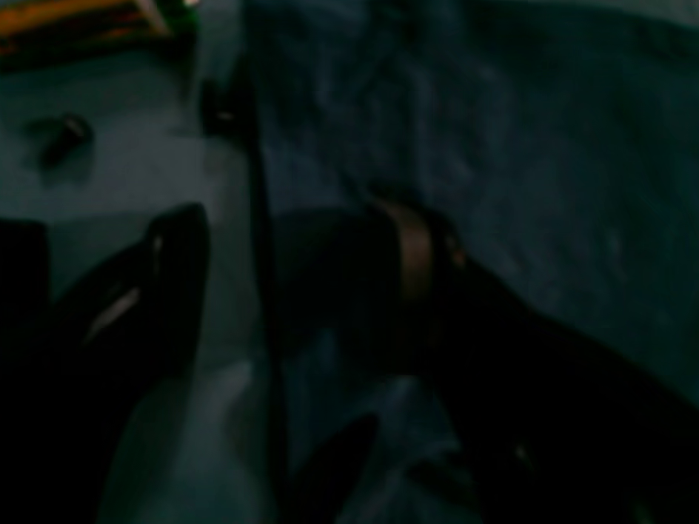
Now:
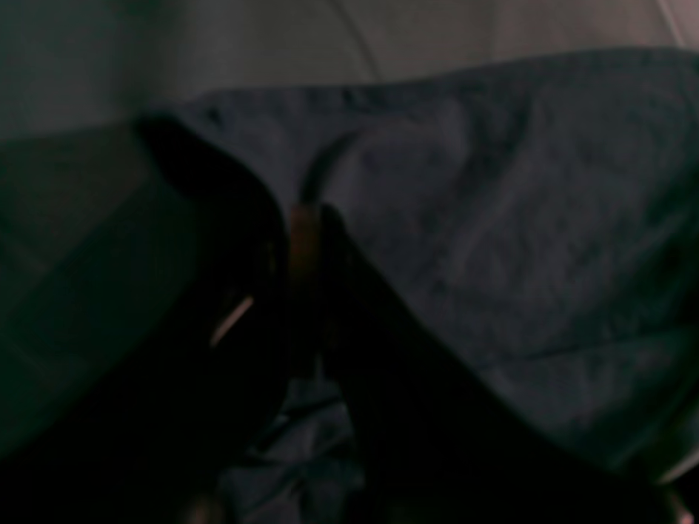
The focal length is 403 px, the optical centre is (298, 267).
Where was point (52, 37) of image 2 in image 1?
out of view
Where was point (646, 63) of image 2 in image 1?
out of view
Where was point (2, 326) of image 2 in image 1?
[218, 239]
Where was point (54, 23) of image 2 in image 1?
out of view
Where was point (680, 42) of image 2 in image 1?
out of view
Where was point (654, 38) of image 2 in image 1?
out of view
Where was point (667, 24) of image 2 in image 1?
out of view
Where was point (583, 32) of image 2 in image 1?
out of view
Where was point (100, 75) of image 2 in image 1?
out of view
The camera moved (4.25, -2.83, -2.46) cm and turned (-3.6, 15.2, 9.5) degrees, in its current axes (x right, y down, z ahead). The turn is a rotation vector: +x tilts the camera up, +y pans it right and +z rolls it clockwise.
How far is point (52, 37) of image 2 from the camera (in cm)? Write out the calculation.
Same point in image 1: out of view, so can't triangulate
Estimated depth ~ 12.3 cm
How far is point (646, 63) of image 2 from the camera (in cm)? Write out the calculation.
Same point in image 1: out of view, so can't triangulate
Estimated depth ~ 21.1 cm
